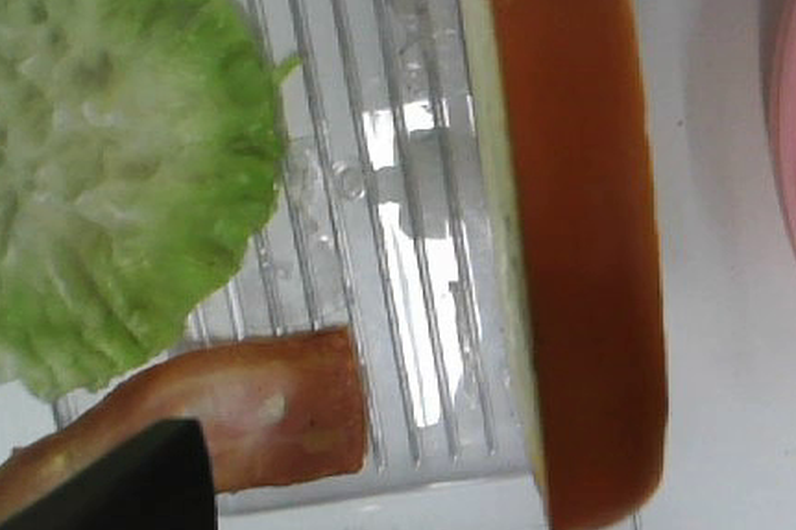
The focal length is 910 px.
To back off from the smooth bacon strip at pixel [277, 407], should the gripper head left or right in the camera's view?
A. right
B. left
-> A
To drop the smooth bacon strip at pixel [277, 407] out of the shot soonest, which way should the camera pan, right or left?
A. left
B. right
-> B
